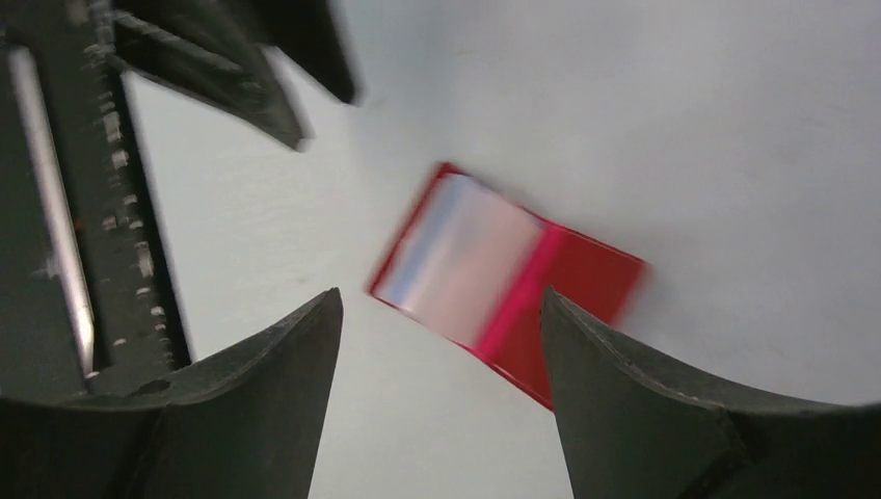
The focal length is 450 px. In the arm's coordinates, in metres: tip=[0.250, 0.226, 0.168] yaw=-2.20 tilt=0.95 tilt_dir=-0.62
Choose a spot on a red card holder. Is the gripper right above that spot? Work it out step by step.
Red card holder: at (574, 264)
Spot straight below the gripper: (442, 286)
Gap right in the picture ≈ 0.082 m
Gap up in the picture ≈ 0.014 m
Picture right, in the arm's axes = (cos(yaw), sin(yaw)) = (cos(-2.20), sin(-2.20)) = (-0.589, -0.808)
Picture up, in the arm's axes = (-sin(yaw), cos(yaw)) = (0.808, -0.589)
Move = gap right · picture right + gap up · picture up = 0.082 · (-0.589, -0.808) + 0.014 · (0.808, -0.589) = (-0.037, -0.075) m
Target = tip + move = (0.250, 0.226) + (-0.037, -0.075) = (0.213, 0.151) m
Length of the move = √((-0.037)² + (-0.075)²) = 0.084 m
Lined up (within 0.02 m)? 0.084 ≥ 0.02, so no
